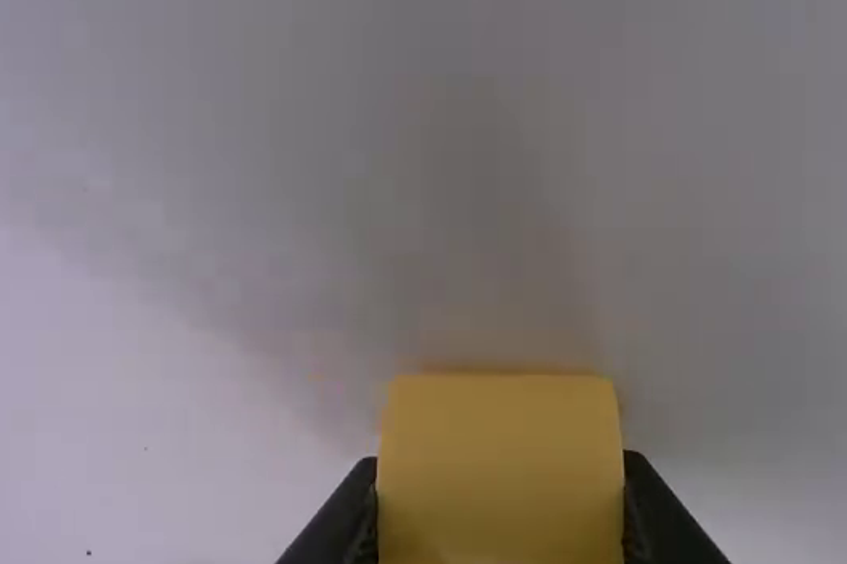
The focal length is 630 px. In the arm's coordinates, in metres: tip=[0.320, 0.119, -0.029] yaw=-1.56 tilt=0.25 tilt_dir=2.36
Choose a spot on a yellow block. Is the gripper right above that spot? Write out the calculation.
Yellow block: at (498, 484)
Going straight down, the gripper lands at: (503, 490)
Offset right in the image: about 0.000 m
Offset up in the image: about 0.012 m
Image right, in the arm's axes = (cos(yaw), sin(yaw)) = (cos(-1.56), sin(-1.56)) = (0.011, -1.000)
Image up, in the arm's axes = (-sin(yaw), cos(yaw)) = (1.000, 0.011)
Move = offset right * image right + offset up * image up = 0.000 * (0.011, -1.000) + 0.012 * (1.000, 0.011) = (0.012, 0.000) m
New position = tip + move = (0.320, 0.119) + (0.012, 0.000) = (0.332, 0.119) m
Distance to move = sqrt(0.012^2 + 0.000^2) = 0.012 m
Lined up (within 0.02 m)? 0.012 < 0.02, so yes
